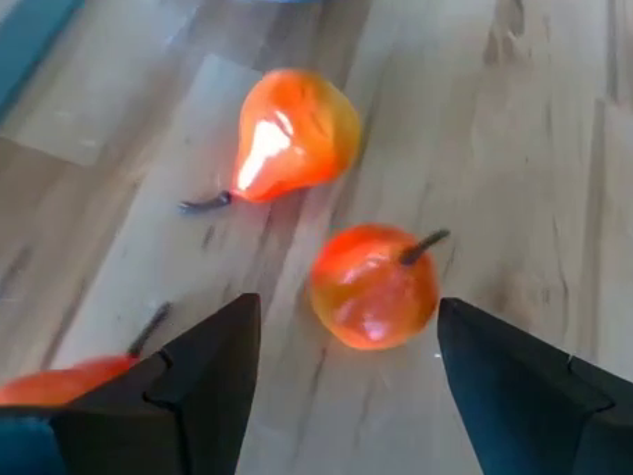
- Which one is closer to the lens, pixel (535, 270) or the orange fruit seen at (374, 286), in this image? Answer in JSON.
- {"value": "orange fruit seen at (374, 286)"}
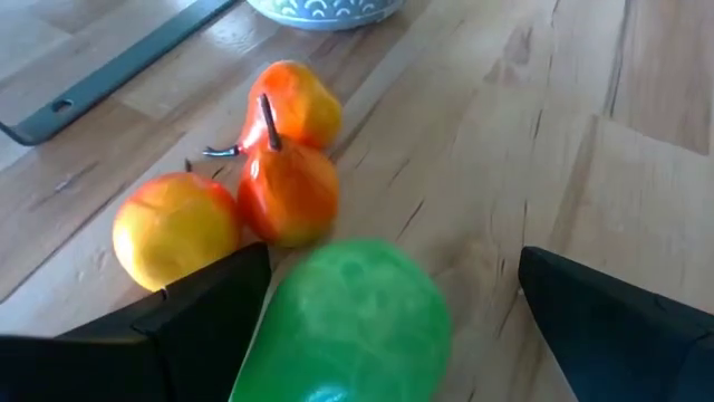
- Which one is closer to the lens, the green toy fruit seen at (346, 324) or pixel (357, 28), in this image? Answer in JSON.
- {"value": "green toy fruit seen at (346, 324)"}
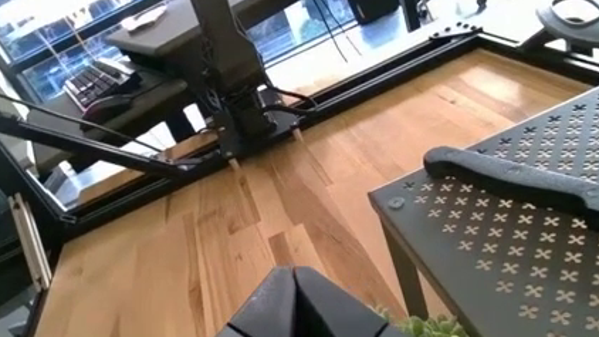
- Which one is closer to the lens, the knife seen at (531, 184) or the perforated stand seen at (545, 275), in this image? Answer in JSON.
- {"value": "perforated stand"}
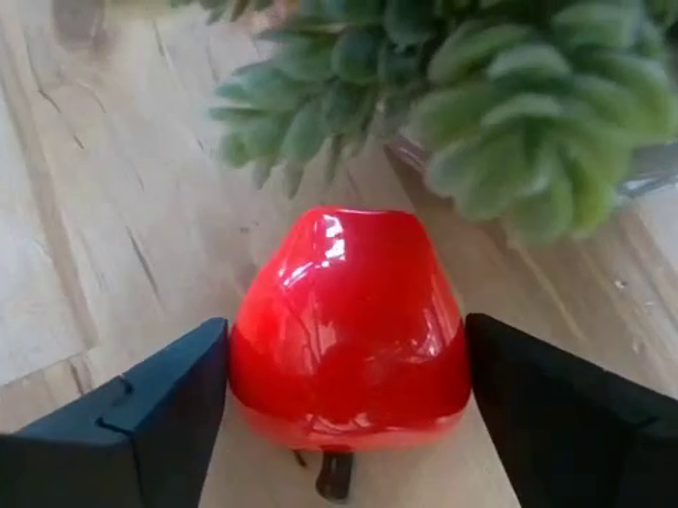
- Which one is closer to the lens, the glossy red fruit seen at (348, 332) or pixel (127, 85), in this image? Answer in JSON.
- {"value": "glossy red fruit seen at (348, 332)"}
